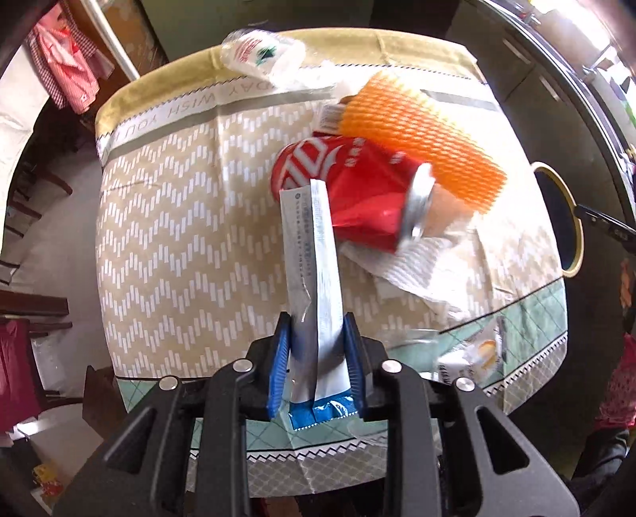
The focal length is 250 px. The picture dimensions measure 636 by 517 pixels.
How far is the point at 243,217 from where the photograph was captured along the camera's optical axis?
0.21 metres

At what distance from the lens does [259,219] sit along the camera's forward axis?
0.21 m

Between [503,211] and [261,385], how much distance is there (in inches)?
11.85

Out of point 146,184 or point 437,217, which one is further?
point 146,184

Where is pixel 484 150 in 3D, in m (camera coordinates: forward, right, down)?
(0.142, 0.130, -0.085)

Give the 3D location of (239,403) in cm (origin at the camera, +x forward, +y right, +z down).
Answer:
(6.0, -2.2, 4.1)

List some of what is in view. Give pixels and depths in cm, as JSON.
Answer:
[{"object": "long sachet", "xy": [314, 278], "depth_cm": 10.5}, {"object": "crushed red can", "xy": [350, 191], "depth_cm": 15.4}, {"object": "table", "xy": [167, 223], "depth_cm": 20.8}]

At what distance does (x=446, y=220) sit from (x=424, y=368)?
13.4 centimetres

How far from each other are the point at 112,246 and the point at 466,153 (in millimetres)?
348

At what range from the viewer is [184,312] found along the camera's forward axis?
0.20 m

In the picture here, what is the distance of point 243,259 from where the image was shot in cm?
20.5

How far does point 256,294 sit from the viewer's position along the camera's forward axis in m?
0.20

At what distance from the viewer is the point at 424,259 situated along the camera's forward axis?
0.16 m

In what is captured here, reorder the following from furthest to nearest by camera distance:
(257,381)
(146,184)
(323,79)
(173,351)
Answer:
(323,79), (146,184), (173,351), (257,381)

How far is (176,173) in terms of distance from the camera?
217 mm

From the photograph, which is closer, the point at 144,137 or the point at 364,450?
the point at 364,450

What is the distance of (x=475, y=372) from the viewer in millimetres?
165

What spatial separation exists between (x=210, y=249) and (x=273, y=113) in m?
0.16
